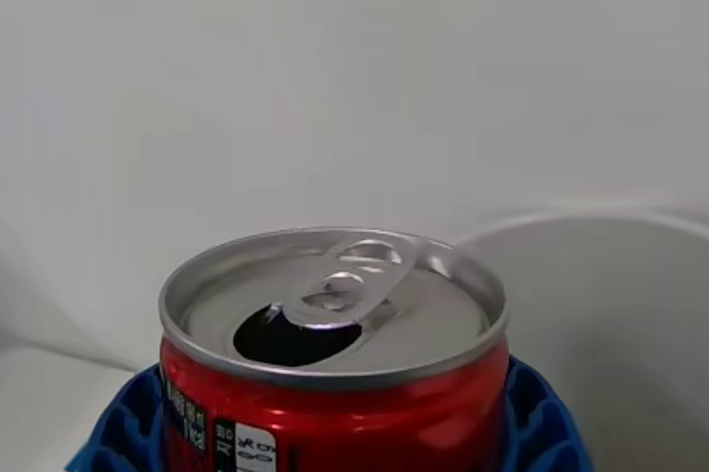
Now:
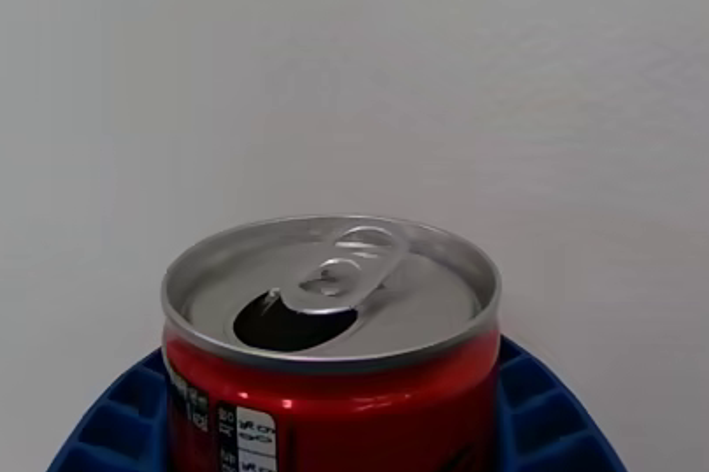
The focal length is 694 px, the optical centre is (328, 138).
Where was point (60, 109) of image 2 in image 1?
[280, 18]
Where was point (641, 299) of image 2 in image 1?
[661, 58]
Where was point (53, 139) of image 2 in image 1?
[277, 38]
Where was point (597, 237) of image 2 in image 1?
[630, 27]
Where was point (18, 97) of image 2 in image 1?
[249, 15]
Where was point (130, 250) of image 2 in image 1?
[338, 99]
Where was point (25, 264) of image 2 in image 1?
[264, 126]
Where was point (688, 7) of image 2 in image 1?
out of view
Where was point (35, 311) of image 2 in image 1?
[274, 157]
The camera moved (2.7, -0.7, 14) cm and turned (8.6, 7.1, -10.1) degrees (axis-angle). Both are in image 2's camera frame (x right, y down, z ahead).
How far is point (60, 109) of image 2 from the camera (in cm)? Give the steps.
Same point in image 1: (280, 18)
Lens distortion: small
Corrected for the turn = (280, 18) rotated by (-8.6, -7.1, 10.1) degrees = (207, 108)
Shift in x = 207 - 60 = 147 px
Pixels from centre = 207 - 328 = -121 px
Depth = (focal length * move right - pixels from centre * move ahead) / shift = (694 * 2.7 - (-121) * 14) / 147 = (1873.8 - (-1694)) / 147 = 3567.8 / 147 = 24.3 cm
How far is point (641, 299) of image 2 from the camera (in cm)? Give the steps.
Same point in image 1: (661, 58)
Lens distortion: small
Corrected for the turn = (661, 58) rotated by (-8.6, -7.1, 10.1) degrees = (560, 213)
Shift in y = 213 - 299 = -86 px
Pixels from centre = 213 - 138 = 75 px
Depth = (focal length * move down - pixels from centre * move ahead) / shift = (694 * (-0.7) - 75 * 14) / (-86) = (-485.8 - 1050) / (-86) = -1535.8 / (-86) = 17.9 cm
